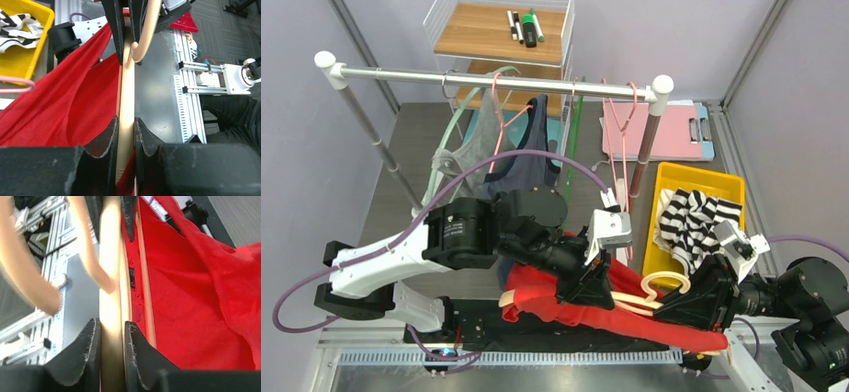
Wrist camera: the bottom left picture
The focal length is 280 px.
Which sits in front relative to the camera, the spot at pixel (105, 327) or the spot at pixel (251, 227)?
the spot at pixel (105, 327)
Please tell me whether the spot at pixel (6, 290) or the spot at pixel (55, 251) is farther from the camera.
the spot at pixel (6, 290)
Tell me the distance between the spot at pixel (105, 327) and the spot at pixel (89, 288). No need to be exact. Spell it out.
seven hundred one millimetres
